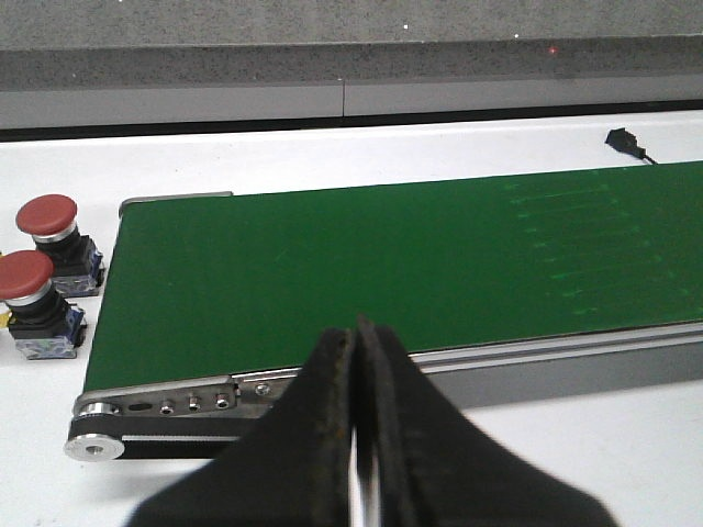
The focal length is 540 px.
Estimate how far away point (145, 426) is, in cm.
27.2
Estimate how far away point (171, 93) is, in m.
0.534
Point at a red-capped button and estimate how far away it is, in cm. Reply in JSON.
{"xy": [47, 214], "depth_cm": 36.3}
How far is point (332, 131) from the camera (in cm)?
57.5
